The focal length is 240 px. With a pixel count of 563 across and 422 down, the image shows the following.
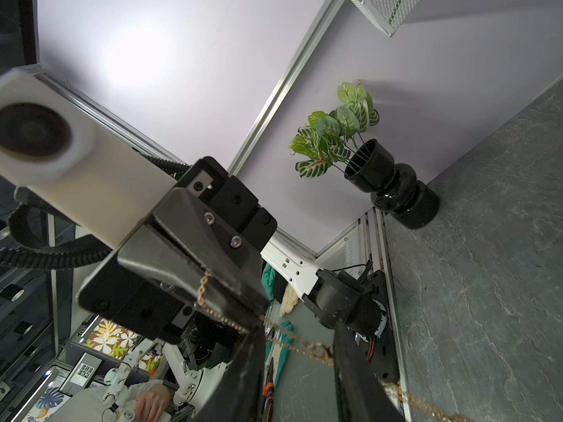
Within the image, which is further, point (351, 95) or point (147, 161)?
point (351, 95)

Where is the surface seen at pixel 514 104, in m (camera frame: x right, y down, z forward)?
(0.461, -0.196, 0.431)

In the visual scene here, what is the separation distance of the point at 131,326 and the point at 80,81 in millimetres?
755

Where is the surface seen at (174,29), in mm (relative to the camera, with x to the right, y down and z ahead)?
(-225, -358, 507)

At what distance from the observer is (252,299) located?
8.1 cm

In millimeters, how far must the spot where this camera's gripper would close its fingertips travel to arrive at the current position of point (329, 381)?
473

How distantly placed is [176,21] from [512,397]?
2.505ft

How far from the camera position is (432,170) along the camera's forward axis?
0.542m

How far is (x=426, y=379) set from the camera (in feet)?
1.057

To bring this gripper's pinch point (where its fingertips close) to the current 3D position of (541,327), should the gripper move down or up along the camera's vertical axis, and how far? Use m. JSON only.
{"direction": "down", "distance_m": 0.071}

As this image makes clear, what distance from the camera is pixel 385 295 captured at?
0.454 m

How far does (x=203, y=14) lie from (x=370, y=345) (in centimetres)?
67.3

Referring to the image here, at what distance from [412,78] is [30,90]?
0.551 metres

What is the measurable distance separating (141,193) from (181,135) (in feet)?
1.889

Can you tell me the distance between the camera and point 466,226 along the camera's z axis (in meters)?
0.382

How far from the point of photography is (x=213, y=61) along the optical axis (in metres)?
0.524

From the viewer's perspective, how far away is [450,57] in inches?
16.62

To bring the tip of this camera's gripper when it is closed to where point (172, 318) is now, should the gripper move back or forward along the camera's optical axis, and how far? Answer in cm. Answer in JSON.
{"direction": "forward", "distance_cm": 5.0}

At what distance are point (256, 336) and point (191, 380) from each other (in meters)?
1.036

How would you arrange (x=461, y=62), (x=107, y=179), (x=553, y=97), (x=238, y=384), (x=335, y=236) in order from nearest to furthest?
(x=238, y=384)
(x=107, y=179)
(x=553, y=97)
(x=461, y=62)
(x=335, y=236)

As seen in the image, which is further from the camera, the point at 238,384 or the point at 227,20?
the point at 227,20

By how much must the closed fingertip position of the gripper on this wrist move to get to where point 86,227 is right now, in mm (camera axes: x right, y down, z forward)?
(-107, -41, 33)

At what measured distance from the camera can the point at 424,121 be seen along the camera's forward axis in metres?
0.492

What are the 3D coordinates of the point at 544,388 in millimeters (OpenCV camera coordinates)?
(261, 164, 222)

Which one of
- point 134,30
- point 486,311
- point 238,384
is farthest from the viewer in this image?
point 134,30

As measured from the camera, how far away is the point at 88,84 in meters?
0.631

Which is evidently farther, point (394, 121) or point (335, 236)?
point (335, 236)
